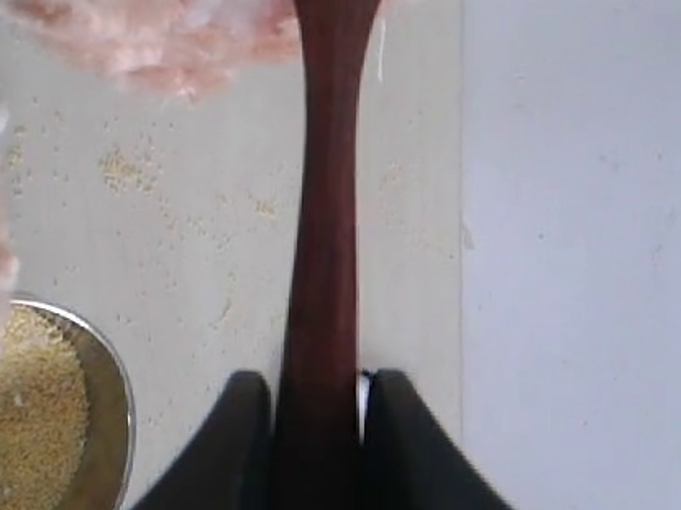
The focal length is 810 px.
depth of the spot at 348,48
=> about 0.118 m
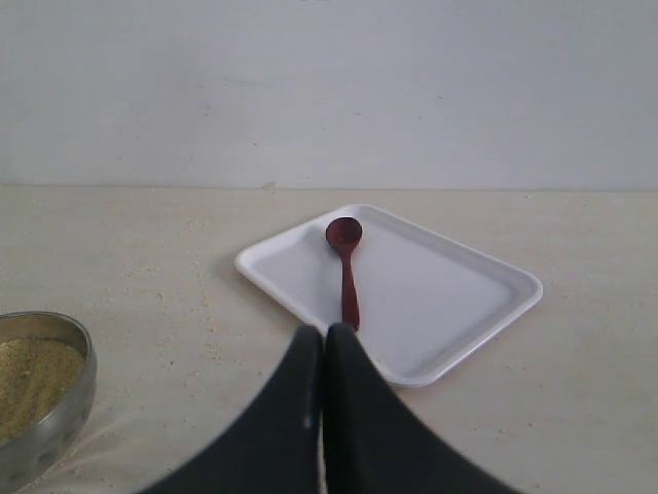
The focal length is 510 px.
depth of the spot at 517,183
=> about 0.657 m
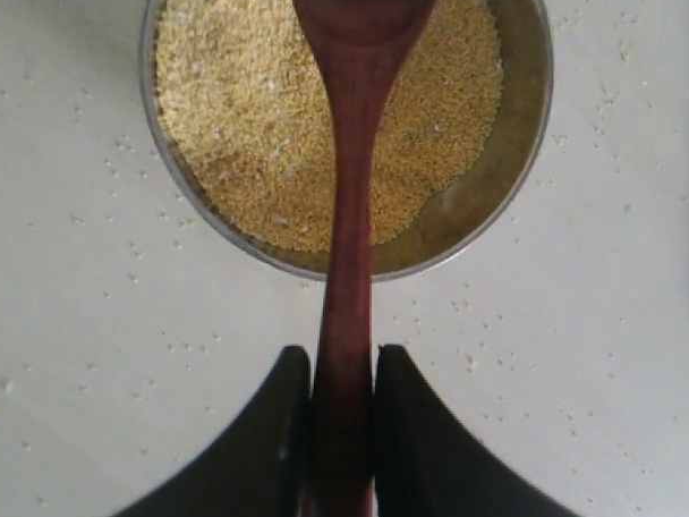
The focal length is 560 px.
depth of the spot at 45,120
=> about 0.220 m
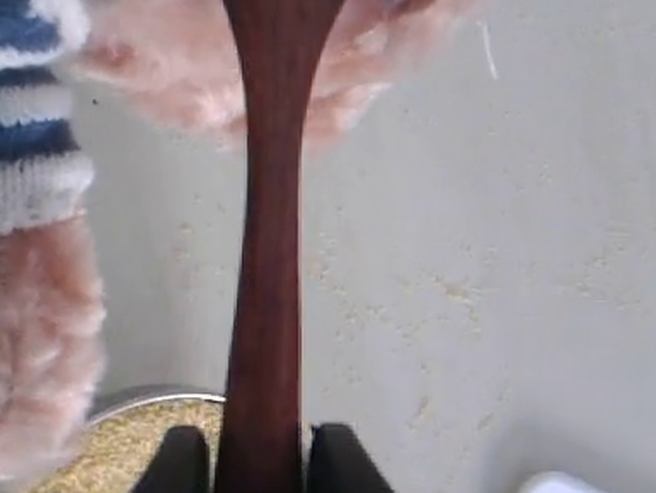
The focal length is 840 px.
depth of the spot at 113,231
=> about 0.325 m
